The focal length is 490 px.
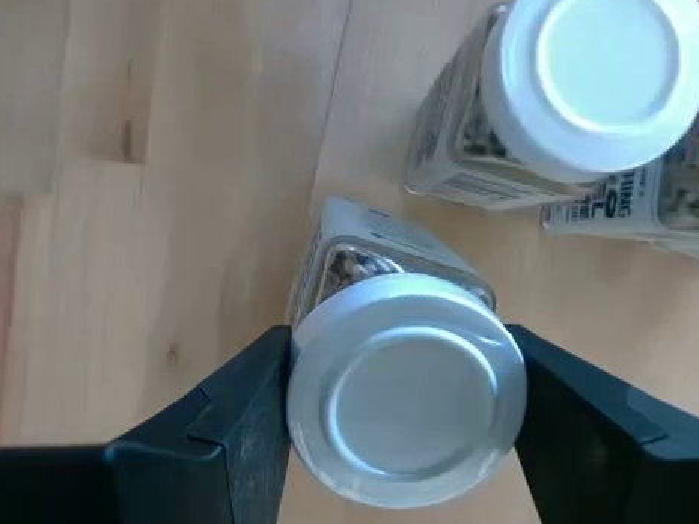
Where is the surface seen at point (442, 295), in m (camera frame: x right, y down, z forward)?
(0.016, 0.006, 0.085)

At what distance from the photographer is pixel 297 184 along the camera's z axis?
0.808 ft

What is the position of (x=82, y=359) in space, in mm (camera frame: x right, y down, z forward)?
(-134, 49, 244)

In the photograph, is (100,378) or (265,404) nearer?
(265,404)

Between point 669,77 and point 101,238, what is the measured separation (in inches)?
9.40

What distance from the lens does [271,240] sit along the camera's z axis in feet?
0.81

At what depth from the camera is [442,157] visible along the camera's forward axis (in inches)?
6.09

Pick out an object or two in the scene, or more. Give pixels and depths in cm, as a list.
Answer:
- silver-lidded spice jar (407, 384): 8.5 cm

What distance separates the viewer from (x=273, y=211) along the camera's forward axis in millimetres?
246

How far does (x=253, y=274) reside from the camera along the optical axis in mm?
247

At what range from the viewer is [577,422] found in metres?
0.07

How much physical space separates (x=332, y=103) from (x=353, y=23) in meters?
0.04

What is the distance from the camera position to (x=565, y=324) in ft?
0.79

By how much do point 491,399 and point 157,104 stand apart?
0.22 metres

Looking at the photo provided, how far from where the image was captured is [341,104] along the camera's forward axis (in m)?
0.25

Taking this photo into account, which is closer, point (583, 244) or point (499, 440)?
point (499, 440)

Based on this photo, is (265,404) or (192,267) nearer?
(265,404)

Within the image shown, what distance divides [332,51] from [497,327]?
0.658ft
